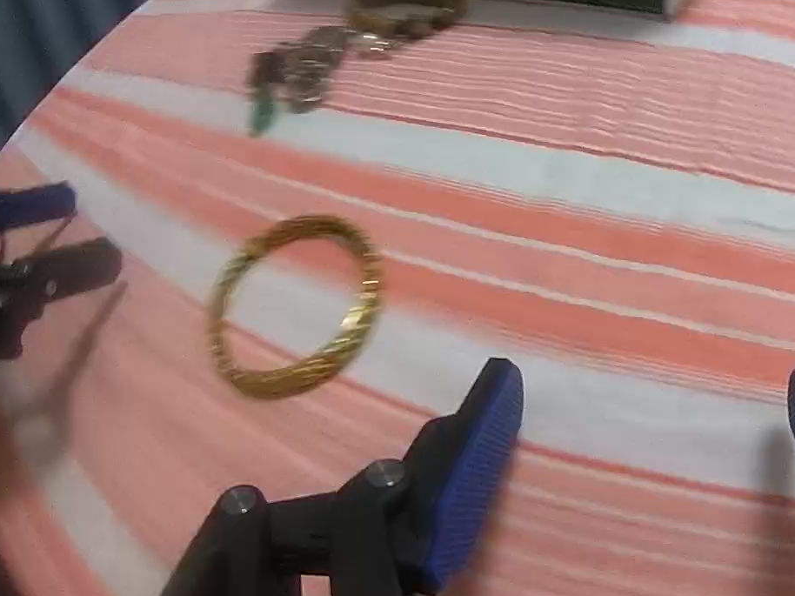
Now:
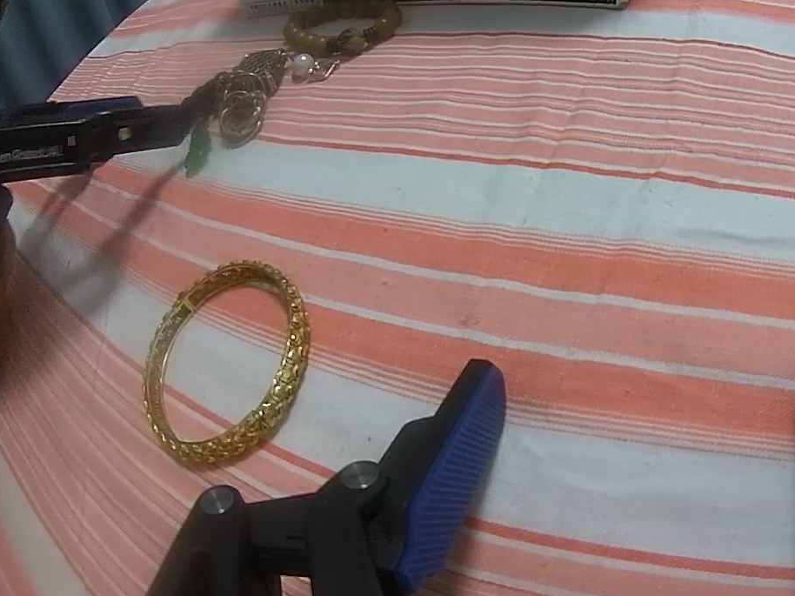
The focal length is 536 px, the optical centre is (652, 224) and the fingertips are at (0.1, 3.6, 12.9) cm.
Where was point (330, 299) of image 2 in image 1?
[402, 252]
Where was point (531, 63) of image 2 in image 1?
[587, 62]
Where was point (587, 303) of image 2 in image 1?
[638, 270]
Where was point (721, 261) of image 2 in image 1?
[753, 245]
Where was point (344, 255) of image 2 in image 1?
[415, 215]
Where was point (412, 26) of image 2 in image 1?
[475, 17]
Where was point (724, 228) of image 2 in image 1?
[757, 218]
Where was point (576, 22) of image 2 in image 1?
[628, 28]
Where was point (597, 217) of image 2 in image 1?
[647, 200]
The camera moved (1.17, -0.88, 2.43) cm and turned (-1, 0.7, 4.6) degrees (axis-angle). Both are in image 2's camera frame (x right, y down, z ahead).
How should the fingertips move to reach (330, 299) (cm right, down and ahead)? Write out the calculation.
Match in image 1: (402, 252)
Lens distortion: too large to triangulate
Estimated depth ≈ 13.4 cm
Right of the camera ≈ -9.3 cm
Down from the camera ≈ 2.2 cm
Offset = (right, down, depth) − fingertips = (-9.3, 2.2, 13.4) − (0.1, 3.6, 12.9) = (-9.4, -1.4, 0.5) cm
Would the fingertips close on that exact spot? no
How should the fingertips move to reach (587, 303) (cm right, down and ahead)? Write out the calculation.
Match in image 1: (638, 270)
Lens distortion: small
With the camera's turn undone = (638, 270) rotated by (1, -0.7, -4.6) degrees = (635, 262)
Parallax in x = 635 − 587 = 48 px
Pixels from centre = 635 − 652 = -17 px
Depth = (focal length × move right − pixels from centre × move ahead) ÷ parallax = (536 × 1.17 − (-17) × 2.43) ÷ 48 = (627.12 − (-41.31)) ÷ 48 = 668.43 ÷ 48 = 13.9 cm
Right of the camera = (x − centre x) × depth ÷ focal length = (587 − 652) × 13.9 ÷ 536 = -1.7 cm
Down from the camera = (y − centre y) × depth ÷ focal length = (303 − 224) × 13.9 ÷ 536 = 2.0 cm
Offset = (right, down, depth) − fingertips = (-1.7, 2.0, 13.9) − (0.1, 3.6, 12.9) = (-1.8, -1.6, 1.0) cm
Would the fingertips close on that exact spot? maybe
